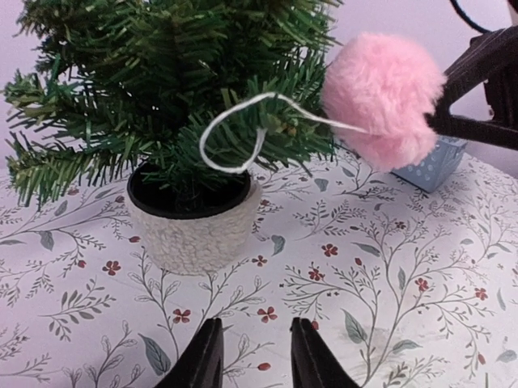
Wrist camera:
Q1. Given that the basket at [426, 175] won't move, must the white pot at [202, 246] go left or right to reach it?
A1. right

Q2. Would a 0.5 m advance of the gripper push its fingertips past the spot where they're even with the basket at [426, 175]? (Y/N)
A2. Y

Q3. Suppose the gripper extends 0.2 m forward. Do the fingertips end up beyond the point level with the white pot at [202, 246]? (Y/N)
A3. Y

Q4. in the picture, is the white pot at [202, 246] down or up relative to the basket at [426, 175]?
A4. down

